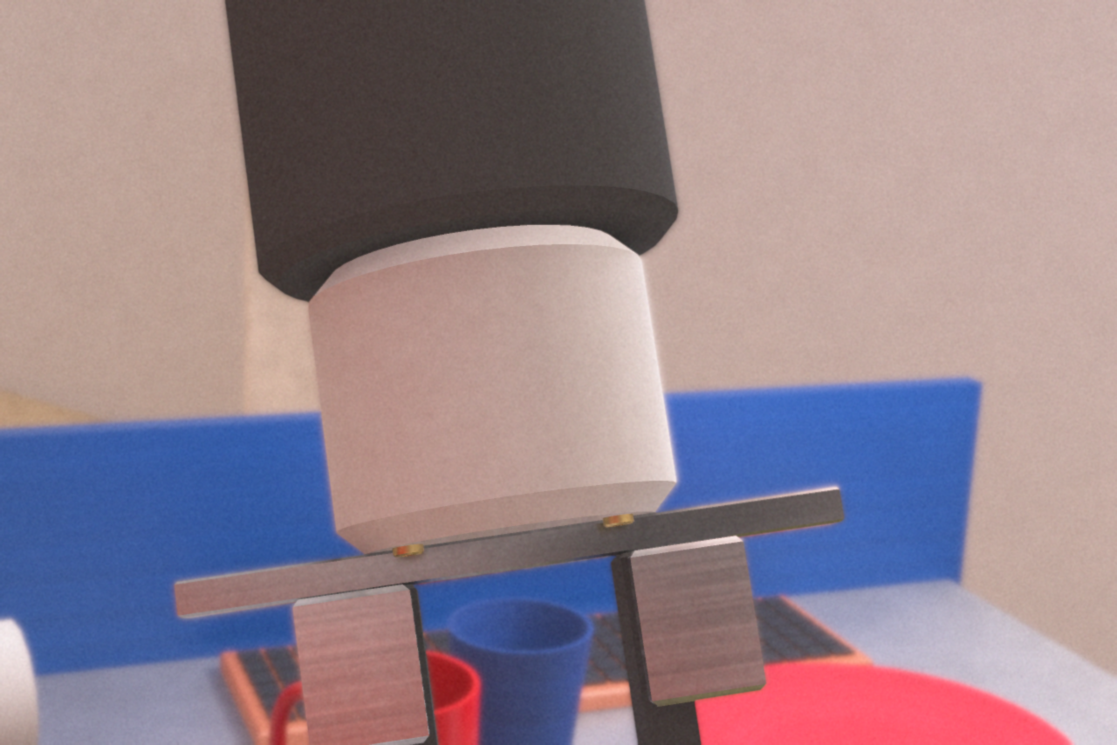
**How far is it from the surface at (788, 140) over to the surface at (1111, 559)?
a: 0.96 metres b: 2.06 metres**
a

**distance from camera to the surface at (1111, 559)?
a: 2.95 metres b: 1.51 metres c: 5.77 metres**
a

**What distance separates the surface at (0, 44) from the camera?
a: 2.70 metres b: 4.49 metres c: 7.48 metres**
b

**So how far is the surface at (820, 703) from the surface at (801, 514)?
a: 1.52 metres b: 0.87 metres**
b

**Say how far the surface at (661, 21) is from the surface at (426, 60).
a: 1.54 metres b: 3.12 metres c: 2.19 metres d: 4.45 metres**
b

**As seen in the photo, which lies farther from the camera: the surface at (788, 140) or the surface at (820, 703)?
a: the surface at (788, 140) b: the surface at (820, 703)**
a

